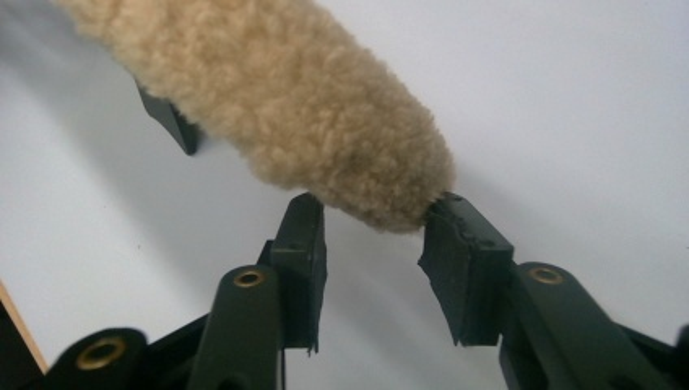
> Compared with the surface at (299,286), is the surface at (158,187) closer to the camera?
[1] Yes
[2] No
[2] No
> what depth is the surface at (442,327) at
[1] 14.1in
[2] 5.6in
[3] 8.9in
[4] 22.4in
[2] 5.6in
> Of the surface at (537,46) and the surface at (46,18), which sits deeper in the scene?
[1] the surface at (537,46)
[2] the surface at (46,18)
[2] the surface at (46,18)
